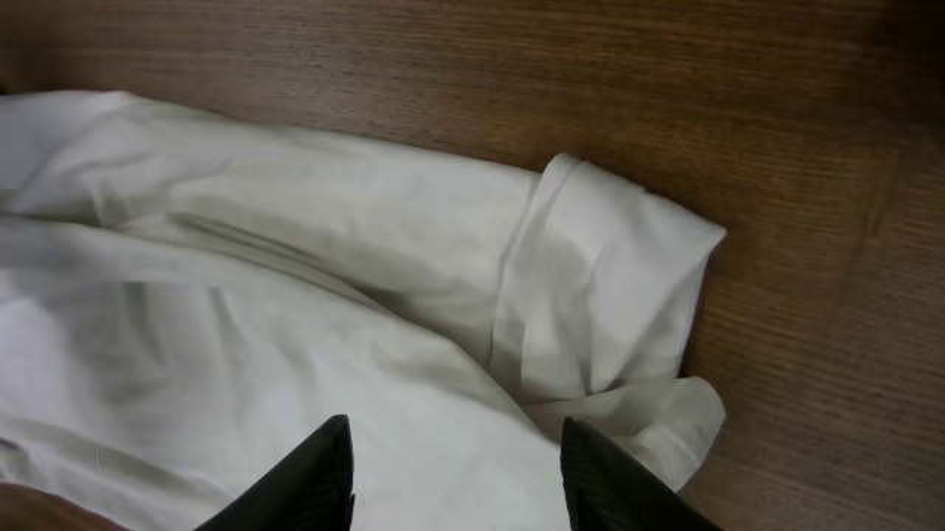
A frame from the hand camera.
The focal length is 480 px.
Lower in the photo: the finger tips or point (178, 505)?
point (178, 505)
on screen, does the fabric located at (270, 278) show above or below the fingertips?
above
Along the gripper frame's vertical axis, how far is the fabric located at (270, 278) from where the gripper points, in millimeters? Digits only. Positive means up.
-40
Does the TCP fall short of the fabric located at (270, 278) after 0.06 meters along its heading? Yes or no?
yes
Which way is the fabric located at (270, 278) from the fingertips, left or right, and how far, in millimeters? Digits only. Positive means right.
-104
